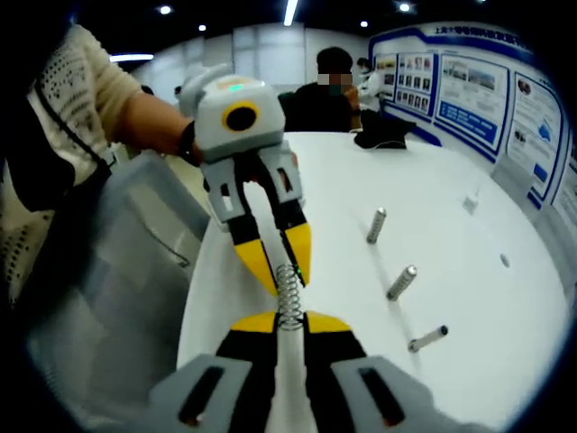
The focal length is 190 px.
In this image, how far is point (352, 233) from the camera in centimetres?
28.0

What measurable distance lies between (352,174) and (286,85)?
4.298 m

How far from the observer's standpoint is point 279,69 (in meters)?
3.210

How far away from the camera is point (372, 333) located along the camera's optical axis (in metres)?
0.167

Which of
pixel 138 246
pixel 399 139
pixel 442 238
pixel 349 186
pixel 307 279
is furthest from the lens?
pixel 399 139

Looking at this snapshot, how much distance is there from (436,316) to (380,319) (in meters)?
0.085

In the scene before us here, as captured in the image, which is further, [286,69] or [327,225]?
[286,69]

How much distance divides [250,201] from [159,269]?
199 millimetres

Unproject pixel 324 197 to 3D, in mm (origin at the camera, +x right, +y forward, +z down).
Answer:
(60, 351, -50)

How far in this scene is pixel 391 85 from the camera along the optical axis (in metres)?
2.555

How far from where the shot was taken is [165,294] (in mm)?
212

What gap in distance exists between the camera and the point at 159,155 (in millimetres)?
227

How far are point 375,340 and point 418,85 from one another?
11.300ft

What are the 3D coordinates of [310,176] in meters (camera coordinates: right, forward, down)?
(0.041, 0.411, -0.104)

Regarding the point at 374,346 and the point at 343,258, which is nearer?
the point at 374,346

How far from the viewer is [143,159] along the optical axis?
0.204 metres

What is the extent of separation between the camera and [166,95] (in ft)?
10.219

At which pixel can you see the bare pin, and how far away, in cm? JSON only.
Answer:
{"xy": [426, 339], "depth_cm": 12.4}
